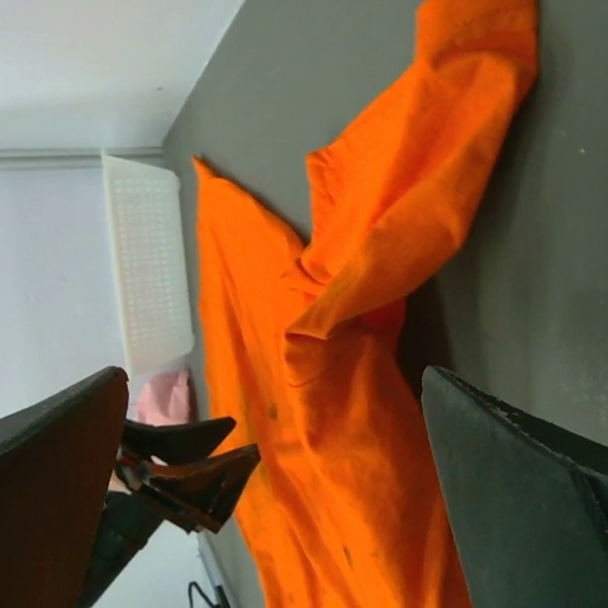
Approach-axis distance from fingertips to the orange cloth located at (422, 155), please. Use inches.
4 inches
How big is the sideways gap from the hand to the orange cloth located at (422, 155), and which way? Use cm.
right: 6 centimetres
